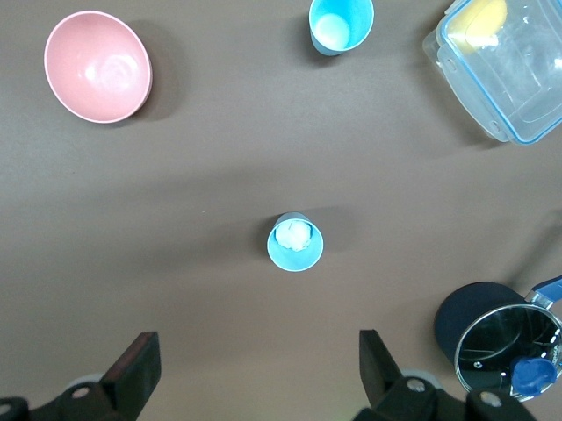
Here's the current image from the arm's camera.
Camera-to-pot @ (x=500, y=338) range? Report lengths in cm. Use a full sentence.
In this image, the depth of the pot @ (x=500, y=338) is roughly 56.8 centimetres.
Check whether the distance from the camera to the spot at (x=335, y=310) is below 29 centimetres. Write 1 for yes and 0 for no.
0
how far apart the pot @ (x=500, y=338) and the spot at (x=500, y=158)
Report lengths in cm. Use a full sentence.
Measured point to point, the pot @ (x=500, y=338) and the spot at (x=500, y=158) are 30.2 centimetres apart.
